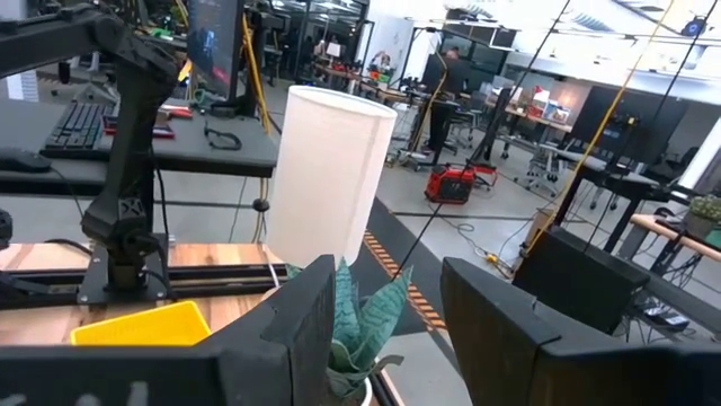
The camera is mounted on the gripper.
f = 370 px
### Which way — left or right — should the gripper slide to avoid the white cylinder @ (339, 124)?
Right

### Is the small green plant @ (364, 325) more than 0.7 m distant from the gripper fingertips along a straight line?
No

### Going by the picture alone, is the small green plant up or down from the white cylinder? One word.
Down

